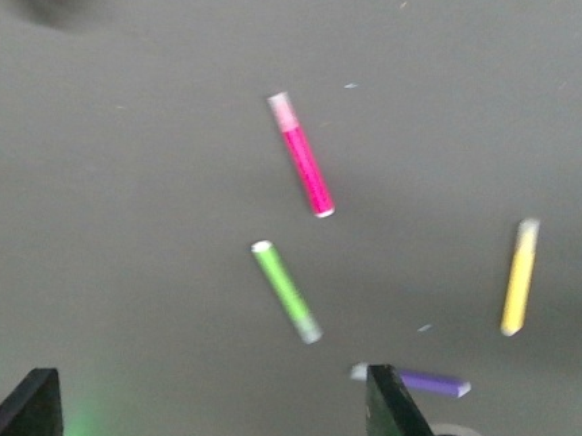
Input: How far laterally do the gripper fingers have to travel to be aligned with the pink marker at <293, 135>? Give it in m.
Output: 0.053 m to the right, more or less.
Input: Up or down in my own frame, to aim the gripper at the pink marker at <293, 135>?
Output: You'd move up.
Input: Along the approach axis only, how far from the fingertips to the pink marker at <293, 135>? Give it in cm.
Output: Approx. 34.8 cm.
